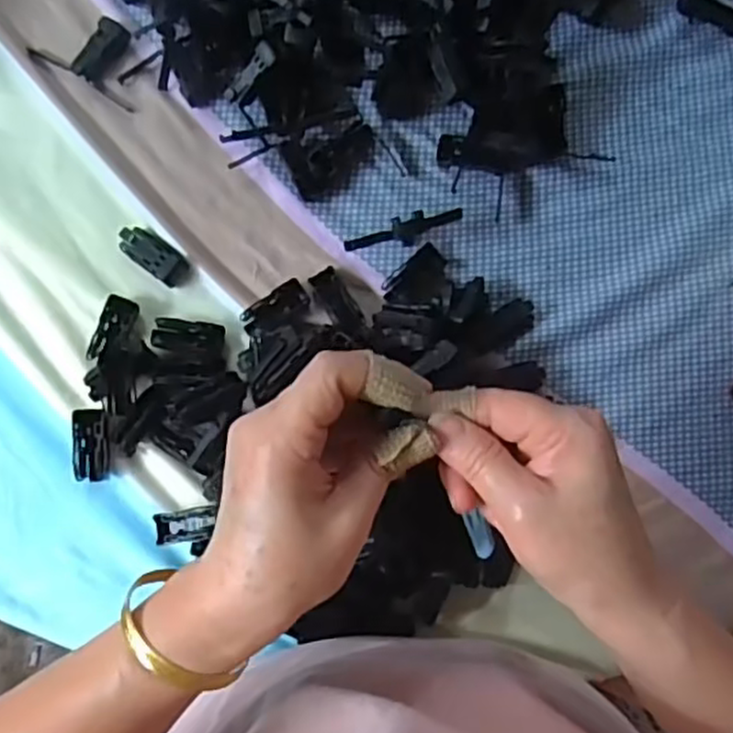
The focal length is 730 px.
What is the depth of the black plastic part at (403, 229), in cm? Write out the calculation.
Endpoints: (344, 248), (463, 213)
Real size ≈ 8.6 cm
Apparent size = √((463 - 344)² + (248 - 213)²) = 124 px
Depth = focal length · real size / apparent size = 730 · 8.6 / 124 = 50.6 cm
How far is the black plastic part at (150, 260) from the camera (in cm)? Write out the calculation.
Endpoints: (121, 229), (188, 279)
Real size ≈ 5.6 cm
Apparent size = √((188 - 121)² + (279 - 229)²) = 84 px
Depth = focal length · real size / apparent size = 730 · 5.6 / 84 = 48.7 cm
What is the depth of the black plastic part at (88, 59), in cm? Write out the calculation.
Endpoints: (26, 49), (135, 110)
Real size ≈ 8.7 cm
Apparent size = √((135 - 26)² + (110 - 49)²) = 125 px
Depth = focal length · real size / apparent size = 730 · 8.7 / 125 = 50.8 cm
